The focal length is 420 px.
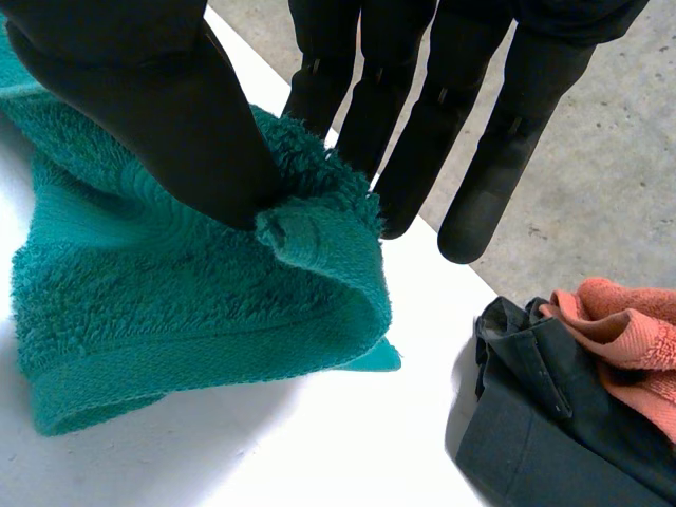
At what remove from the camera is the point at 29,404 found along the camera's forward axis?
0.128m

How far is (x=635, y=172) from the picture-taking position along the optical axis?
558 millimetres

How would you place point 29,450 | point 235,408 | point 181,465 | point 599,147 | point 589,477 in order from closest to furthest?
point 29,450 → point 181,465 → point 235,408 → point 589,477 → point 599,147

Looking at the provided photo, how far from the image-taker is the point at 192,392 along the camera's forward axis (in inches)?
6.59

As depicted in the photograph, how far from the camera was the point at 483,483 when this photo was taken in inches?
9.44

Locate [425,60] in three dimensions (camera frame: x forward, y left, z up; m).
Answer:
(0.622, -0.137, 0.285)

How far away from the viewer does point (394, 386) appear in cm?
26.8

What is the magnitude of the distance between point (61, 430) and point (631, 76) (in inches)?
26.94

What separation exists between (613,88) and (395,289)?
43.5 cm

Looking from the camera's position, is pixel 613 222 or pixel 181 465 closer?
pixel 181 465

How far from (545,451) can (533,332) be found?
0.227 feet

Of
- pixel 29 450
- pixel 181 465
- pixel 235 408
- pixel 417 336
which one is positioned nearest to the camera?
pixel 29 450

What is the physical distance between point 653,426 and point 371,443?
167mm

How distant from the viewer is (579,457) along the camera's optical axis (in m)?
0.239

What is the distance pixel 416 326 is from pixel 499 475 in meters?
0.137

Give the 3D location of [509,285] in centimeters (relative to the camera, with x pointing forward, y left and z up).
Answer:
(65.0, -27.5, -5.6)

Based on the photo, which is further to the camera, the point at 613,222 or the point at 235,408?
the point at 613,222

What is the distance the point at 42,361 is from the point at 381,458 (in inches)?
6.35

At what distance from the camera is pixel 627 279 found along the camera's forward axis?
1.938 feet

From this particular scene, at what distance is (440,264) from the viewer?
0.552 m

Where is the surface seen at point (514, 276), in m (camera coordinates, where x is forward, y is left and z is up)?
(0.644, -0.280, -0.041)

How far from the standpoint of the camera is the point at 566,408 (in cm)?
25.0

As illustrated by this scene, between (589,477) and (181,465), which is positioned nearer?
(181,465)
